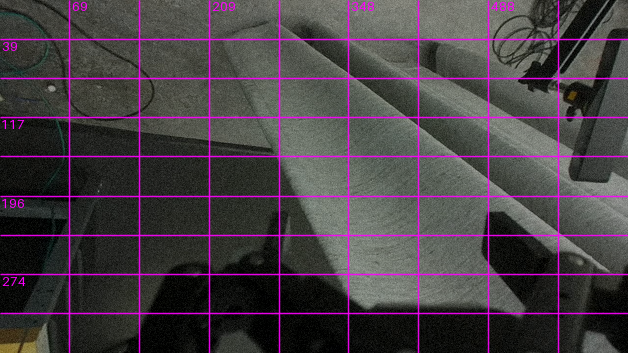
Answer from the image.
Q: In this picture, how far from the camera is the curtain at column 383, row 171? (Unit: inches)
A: 18.7 inches
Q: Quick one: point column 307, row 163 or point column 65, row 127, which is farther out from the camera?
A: point column 65, row 127
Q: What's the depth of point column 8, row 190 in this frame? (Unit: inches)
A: 54.4 inches
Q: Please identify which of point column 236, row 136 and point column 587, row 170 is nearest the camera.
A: point column 587, row 170
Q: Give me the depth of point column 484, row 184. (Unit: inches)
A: 15.4 inches
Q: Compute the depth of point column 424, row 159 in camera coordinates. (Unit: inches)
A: 17.8 inches
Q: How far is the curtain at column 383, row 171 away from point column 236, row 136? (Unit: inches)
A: 45.3 inches
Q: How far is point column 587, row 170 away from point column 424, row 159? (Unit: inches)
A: 7.5 inches
